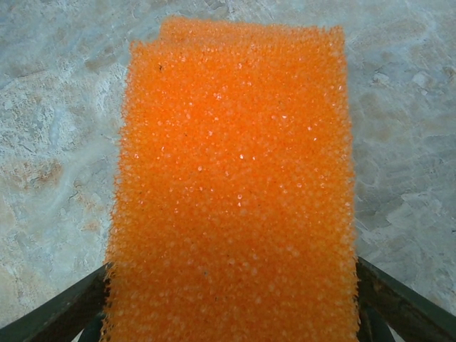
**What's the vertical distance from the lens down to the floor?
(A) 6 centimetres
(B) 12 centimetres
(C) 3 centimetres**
(B) 12 centimetres

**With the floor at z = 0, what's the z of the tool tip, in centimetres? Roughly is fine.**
2 centimetres.

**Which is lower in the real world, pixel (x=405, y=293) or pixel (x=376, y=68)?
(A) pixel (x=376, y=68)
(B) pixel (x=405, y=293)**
(A) pixel (x=376, y=68)

